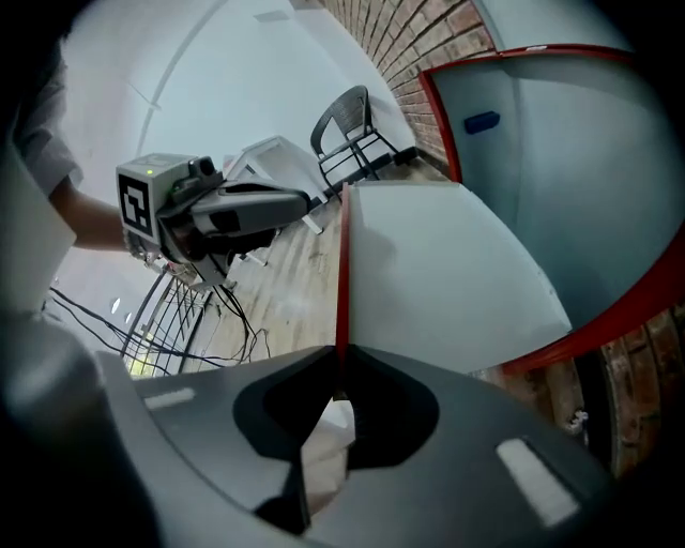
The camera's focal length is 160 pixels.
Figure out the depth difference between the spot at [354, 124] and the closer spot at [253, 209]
about 0.777 m
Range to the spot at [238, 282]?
about 1.840 m
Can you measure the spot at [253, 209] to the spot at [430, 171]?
about 1.131 m
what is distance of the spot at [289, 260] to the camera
about 1.248 m
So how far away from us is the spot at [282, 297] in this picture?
about 1.012 m
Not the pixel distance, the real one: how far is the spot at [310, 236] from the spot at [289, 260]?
about 0.263 m
